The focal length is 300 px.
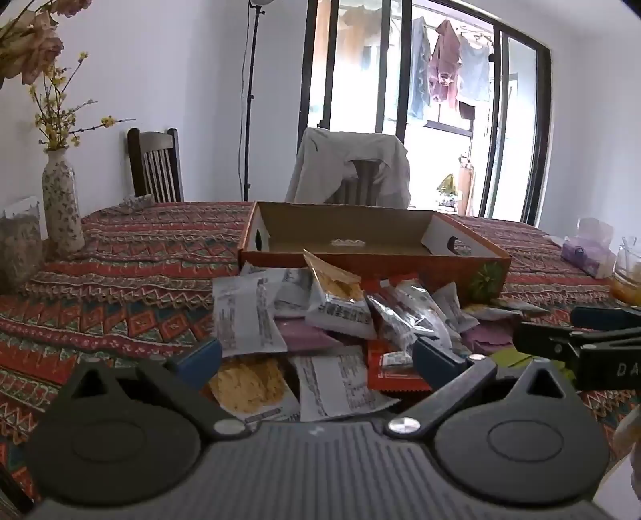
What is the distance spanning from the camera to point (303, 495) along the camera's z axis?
0.130 ft

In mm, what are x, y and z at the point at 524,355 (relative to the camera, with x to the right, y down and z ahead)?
(176, 76, 203)

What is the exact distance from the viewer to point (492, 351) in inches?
9.13

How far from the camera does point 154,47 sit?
75.8 centimetres

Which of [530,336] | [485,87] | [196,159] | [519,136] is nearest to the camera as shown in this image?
[530,336]

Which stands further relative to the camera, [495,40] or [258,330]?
[495,40]

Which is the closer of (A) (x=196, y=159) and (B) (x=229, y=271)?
(B) (x=229, y=271)

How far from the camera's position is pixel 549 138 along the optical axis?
203.8 cm

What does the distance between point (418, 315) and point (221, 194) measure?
77.10 inches

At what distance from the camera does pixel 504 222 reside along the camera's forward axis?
2.833 feet

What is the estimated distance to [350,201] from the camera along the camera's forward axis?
4.413 ft

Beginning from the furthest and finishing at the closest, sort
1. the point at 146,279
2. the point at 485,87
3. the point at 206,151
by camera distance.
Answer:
the point at 485,87 → the point at 206,151 → the point at 146,279

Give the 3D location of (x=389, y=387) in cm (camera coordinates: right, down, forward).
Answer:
(4.5, 7.6, 17.4)

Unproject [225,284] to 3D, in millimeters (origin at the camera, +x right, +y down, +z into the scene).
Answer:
(-77, 15, 240)

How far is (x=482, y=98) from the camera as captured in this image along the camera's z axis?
2554 millimetres

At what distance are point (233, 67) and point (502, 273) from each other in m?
2.013

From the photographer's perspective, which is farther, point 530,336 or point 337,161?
point 337,161

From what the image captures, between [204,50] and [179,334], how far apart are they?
1.714 meters

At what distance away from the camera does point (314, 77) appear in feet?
6.034

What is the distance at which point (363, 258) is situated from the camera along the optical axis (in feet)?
0.960

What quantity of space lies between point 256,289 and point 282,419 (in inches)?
3.92

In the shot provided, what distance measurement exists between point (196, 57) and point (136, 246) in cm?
135.4

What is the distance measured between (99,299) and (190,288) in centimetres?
12.1
